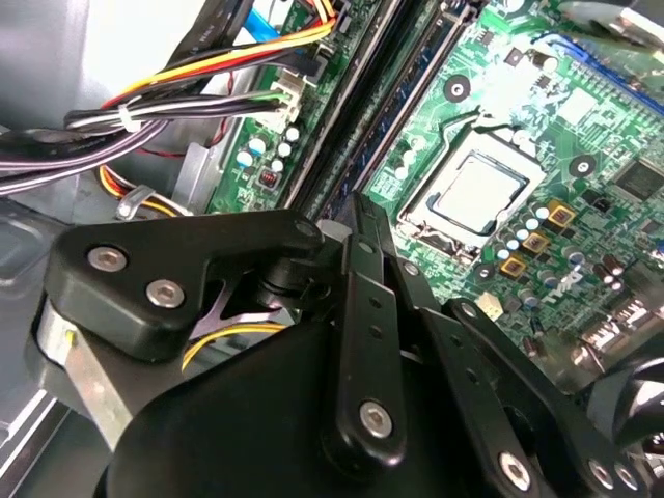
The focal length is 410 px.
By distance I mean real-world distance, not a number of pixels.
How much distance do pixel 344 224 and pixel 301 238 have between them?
46 mm

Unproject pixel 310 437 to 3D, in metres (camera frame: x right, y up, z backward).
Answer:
(-0.003, -0.030, -0.065)

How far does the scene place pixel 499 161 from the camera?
0.643ft

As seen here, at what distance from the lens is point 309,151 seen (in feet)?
0.618

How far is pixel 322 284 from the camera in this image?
0.379 feet

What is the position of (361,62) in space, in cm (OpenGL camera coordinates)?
(1.3, 7.7, -17.2)

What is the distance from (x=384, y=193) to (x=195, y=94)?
0.347 ft

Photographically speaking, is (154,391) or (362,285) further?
(362,285)

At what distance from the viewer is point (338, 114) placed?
187 mm

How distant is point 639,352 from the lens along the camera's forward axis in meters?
0.196

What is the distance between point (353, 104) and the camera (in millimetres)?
186

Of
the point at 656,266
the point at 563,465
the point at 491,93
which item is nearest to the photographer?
the point at 563,465

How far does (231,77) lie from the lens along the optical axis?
0.593 feet

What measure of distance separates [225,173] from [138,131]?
6.6cm

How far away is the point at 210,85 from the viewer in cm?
20.1

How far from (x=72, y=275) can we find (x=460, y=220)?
0.184 metres

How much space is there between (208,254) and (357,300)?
0.113 feet

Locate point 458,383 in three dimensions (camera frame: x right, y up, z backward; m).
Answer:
(0.025, -0.027, -0.082)

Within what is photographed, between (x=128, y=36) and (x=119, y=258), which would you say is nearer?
(x=119, y=258)

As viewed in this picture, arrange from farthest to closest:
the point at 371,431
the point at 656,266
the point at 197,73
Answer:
the point at 656,266 → the point at 197,73 → the point at 371,431

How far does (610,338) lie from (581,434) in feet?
0.647

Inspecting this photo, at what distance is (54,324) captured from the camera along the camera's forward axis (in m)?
0.074
